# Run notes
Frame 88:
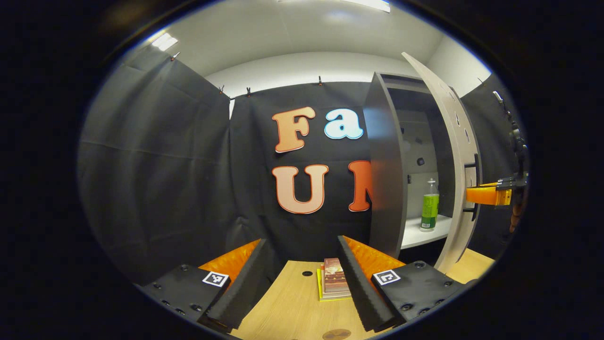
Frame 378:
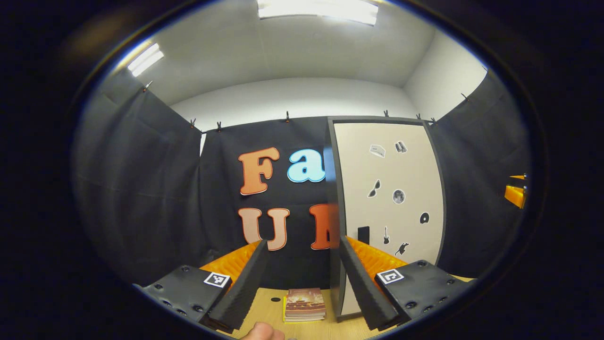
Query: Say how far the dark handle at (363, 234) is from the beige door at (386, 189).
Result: 15.3 cm
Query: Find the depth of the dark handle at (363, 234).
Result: 33.7 cm
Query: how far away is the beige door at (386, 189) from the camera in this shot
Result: 36.5 cm
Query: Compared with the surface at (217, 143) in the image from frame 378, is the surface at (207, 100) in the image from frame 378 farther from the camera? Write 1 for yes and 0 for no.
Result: 1
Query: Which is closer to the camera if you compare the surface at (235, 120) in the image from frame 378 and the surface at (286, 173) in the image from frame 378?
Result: the surface at (286, 173) in the image from frame 378
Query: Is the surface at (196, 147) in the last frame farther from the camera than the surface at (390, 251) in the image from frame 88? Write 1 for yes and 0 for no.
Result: 1
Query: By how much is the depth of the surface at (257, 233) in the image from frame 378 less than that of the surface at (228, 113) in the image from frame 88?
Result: 14.2 cm
